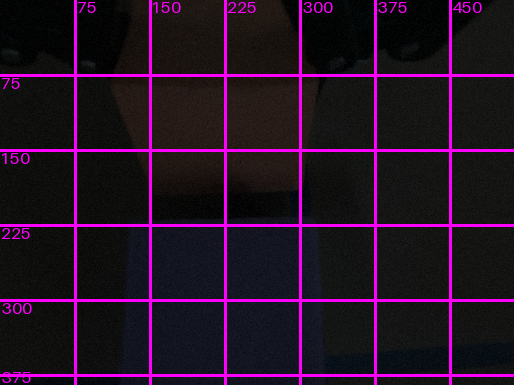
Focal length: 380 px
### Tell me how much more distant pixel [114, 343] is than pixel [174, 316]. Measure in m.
about 0.054m

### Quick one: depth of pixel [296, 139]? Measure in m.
about 0.129m

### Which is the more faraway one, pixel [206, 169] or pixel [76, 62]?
pixel [206, 169]

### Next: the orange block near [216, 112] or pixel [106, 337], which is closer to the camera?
the orange block near [216, 112]

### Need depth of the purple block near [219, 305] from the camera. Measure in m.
about 0.112m

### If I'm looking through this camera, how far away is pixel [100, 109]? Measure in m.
about 0.190m

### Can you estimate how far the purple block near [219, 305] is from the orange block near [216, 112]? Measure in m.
about 0.060m

